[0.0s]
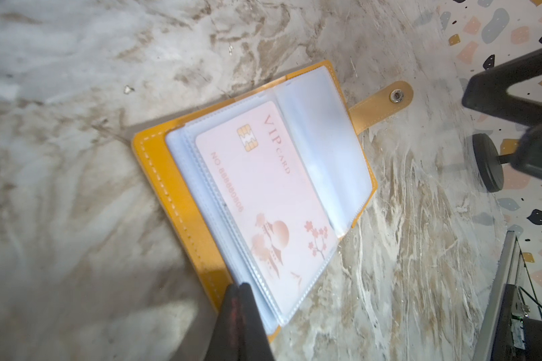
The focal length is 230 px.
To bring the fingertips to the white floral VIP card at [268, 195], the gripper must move 0.6 inches to the right, 1.1 inches up and 1.2 inches forward.
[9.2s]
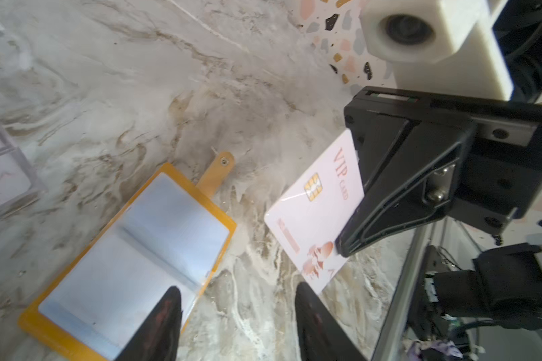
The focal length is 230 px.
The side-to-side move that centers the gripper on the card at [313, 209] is 1.4 inches to the right.
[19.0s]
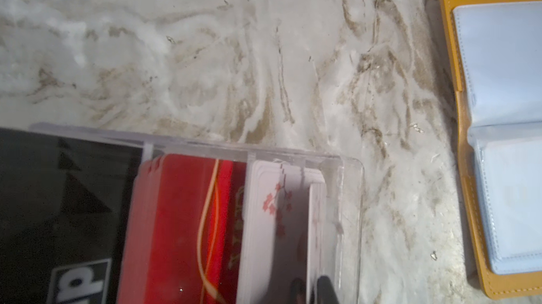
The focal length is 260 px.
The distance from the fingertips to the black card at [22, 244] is 3.4 inches.
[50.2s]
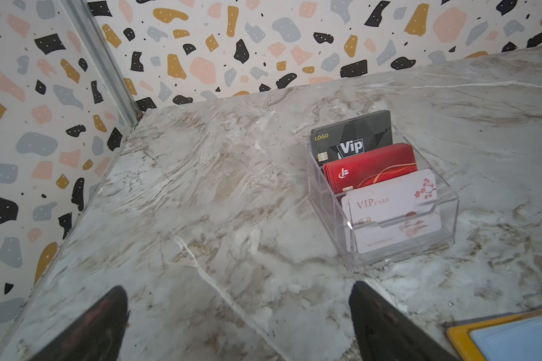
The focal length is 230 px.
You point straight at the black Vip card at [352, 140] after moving 5.1 inches to the right and 0.1 inches up.
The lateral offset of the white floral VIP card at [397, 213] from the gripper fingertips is 6.0 inches to the right.
